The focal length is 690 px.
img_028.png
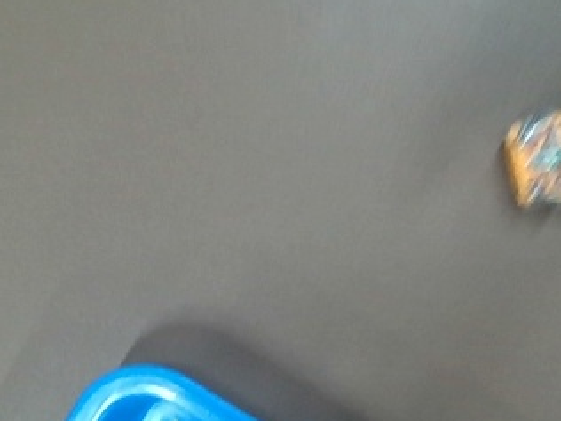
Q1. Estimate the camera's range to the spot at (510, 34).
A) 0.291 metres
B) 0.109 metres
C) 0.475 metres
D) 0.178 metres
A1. A

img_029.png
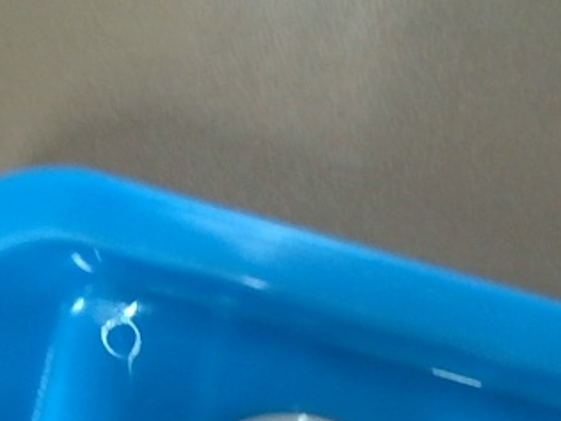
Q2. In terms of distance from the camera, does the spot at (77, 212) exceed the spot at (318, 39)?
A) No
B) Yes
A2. A

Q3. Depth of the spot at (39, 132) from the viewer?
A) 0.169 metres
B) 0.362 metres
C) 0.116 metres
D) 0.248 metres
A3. A

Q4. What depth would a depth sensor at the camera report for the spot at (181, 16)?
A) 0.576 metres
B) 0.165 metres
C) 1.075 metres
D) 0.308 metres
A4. B

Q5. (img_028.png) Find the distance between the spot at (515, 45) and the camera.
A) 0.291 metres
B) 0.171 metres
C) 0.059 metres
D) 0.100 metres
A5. A

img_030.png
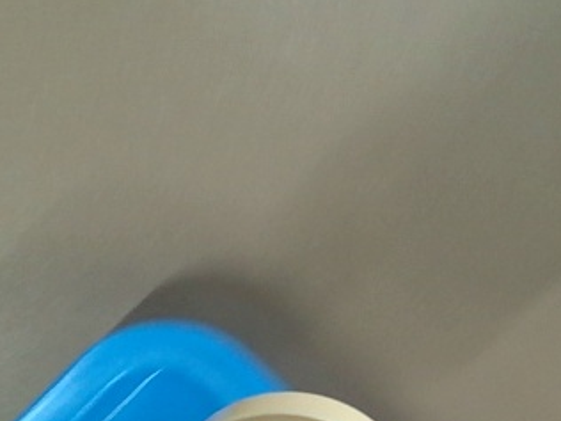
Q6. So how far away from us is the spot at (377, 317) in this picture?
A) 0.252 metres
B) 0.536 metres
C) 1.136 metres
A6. A

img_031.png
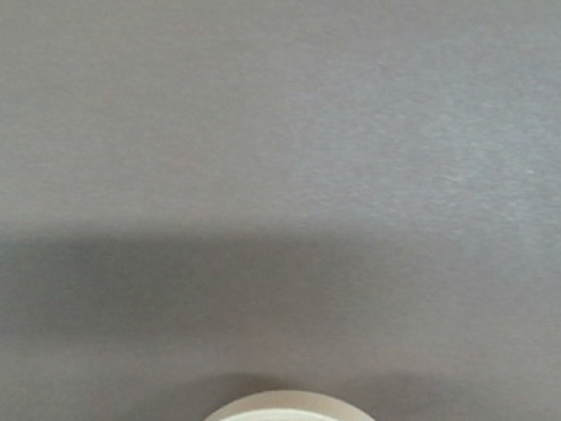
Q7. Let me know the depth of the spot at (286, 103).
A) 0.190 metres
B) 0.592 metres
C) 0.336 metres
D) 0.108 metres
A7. A

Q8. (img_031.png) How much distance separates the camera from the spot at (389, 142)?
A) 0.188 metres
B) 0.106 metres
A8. A

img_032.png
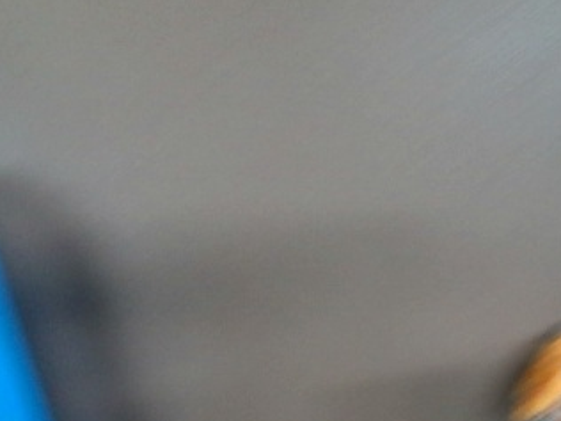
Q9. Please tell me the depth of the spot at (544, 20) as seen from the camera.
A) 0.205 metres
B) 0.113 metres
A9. A

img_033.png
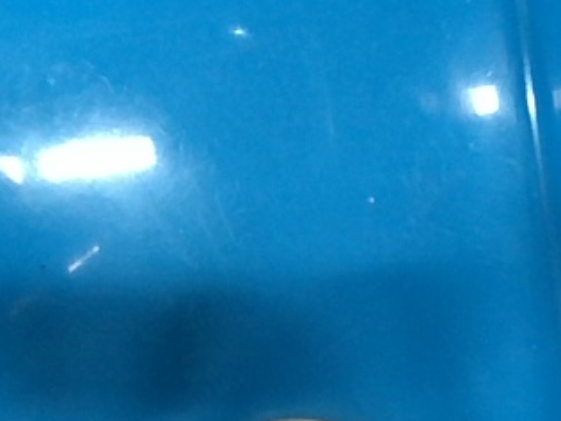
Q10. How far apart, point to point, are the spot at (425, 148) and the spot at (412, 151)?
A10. 0.003 metres

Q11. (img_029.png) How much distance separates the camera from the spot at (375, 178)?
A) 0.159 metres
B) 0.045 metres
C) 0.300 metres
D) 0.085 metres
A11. A

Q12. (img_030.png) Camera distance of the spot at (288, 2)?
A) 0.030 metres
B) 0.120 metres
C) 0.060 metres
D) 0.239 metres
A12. D

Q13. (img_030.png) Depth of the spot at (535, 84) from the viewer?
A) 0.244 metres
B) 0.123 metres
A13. A

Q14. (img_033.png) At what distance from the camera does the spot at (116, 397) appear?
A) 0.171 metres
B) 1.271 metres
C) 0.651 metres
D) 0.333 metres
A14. A

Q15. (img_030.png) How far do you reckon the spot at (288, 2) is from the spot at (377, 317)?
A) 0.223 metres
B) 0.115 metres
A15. B

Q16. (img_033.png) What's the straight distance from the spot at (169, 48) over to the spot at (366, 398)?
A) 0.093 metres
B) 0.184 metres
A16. A

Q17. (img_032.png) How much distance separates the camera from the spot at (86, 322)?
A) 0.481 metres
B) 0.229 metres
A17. B

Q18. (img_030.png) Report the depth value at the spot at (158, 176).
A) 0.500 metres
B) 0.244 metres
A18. B

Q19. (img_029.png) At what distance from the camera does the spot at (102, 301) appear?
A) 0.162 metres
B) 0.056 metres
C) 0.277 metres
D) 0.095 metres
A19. A

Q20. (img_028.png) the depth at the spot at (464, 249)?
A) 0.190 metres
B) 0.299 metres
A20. B

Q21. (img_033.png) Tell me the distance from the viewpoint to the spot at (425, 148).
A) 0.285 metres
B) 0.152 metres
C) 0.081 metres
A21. B

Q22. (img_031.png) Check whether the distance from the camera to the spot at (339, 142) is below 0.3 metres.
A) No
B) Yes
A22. B

